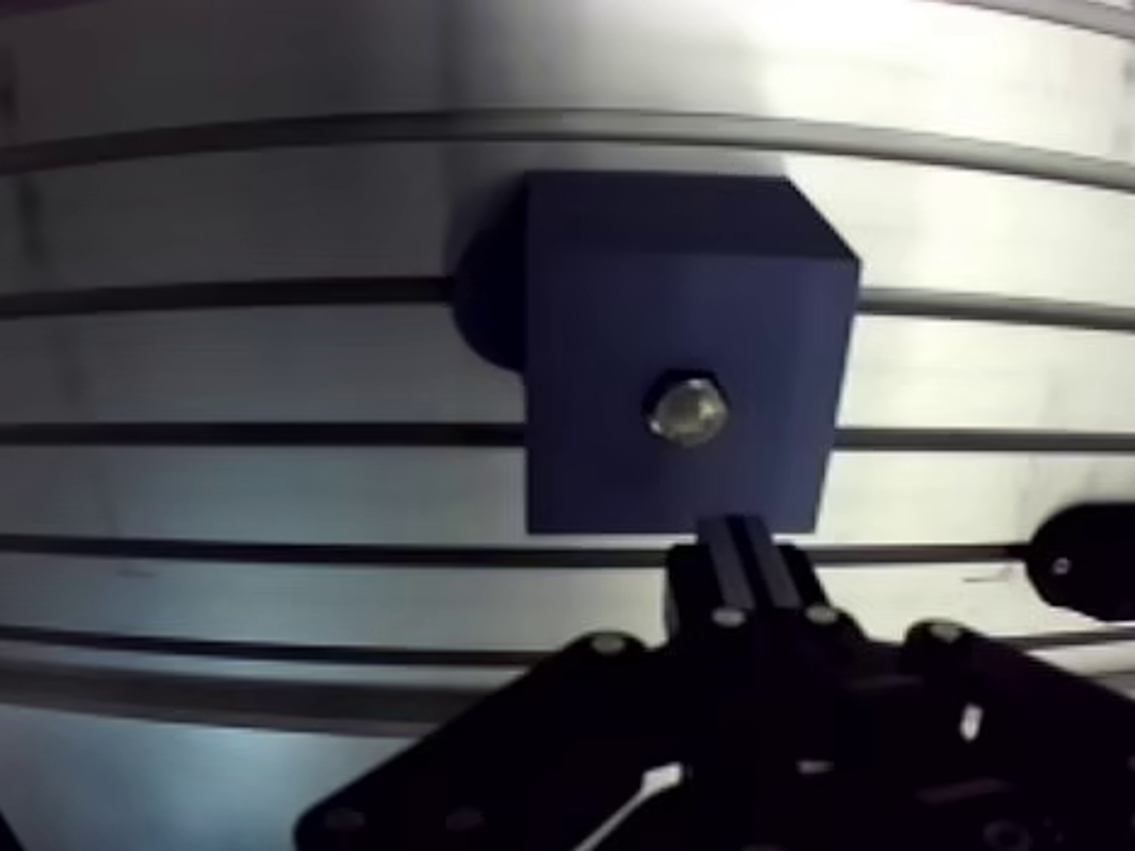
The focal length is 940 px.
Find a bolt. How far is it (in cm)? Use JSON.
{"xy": [689, 410], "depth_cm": 21.1}
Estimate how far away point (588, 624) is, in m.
0.343
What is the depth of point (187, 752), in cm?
36.4
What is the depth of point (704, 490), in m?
0.226
